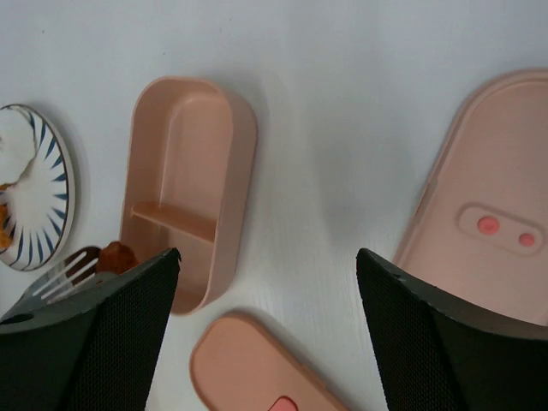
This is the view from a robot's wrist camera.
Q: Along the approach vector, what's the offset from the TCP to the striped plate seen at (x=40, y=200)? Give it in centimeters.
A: 18.6 cm
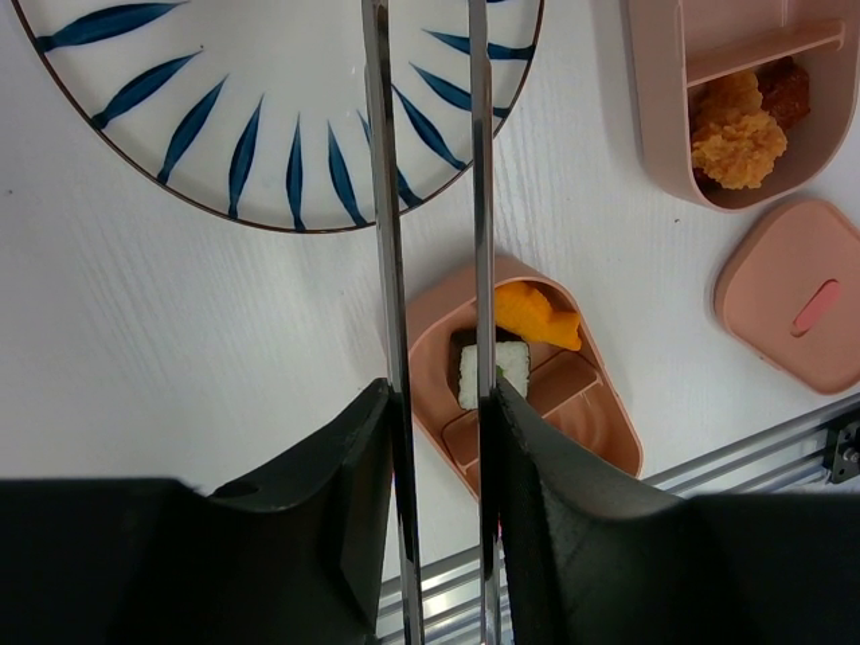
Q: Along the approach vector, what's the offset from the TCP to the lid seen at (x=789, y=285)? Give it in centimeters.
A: 16.9 cm
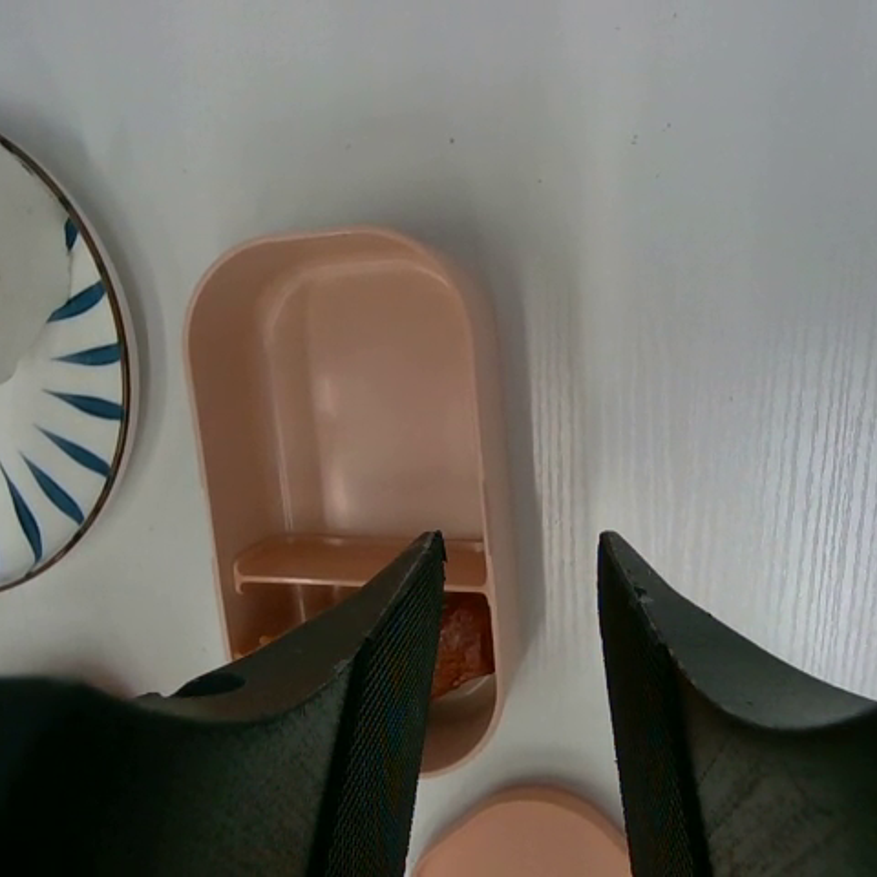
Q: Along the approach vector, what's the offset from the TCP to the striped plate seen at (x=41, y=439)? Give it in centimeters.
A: 11.2 cm
